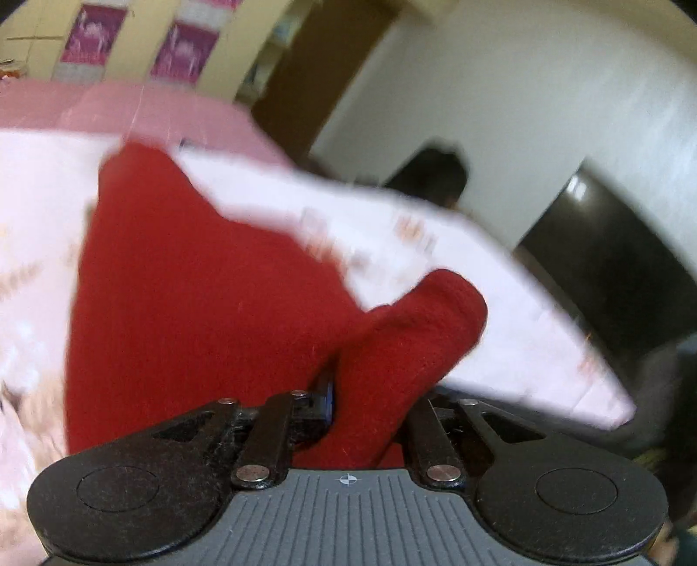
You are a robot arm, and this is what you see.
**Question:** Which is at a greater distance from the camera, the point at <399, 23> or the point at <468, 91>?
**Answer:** The point at <399, 23>

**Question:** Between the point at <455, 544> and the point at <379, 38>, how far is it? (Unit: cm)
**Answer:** 368 cm

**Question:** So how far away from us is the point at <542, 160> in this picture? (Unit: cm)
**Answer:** 175 cm

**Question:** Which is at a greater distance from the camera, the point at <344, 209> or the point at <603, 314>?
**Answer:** The point at <603, 314>

